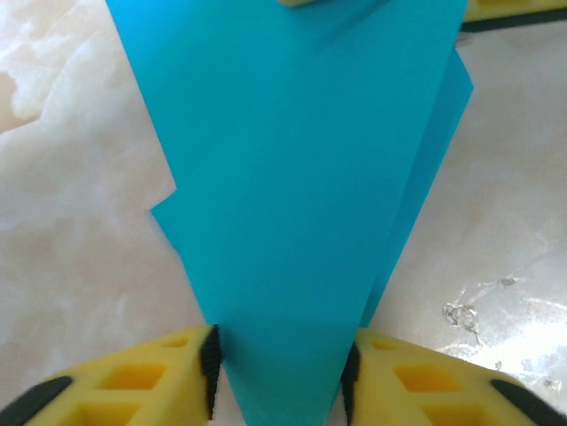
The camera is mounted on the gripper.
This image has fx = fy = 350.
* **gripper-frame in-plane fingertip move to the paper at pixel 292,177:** 0.3 cm right, then 3.9 cm up.
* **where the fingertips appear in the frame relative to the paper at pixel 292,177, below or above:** Below.
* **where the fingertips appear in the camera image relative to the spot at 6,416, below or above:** Above.
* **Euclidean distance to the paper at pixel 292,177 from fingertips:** 4.5 cm.
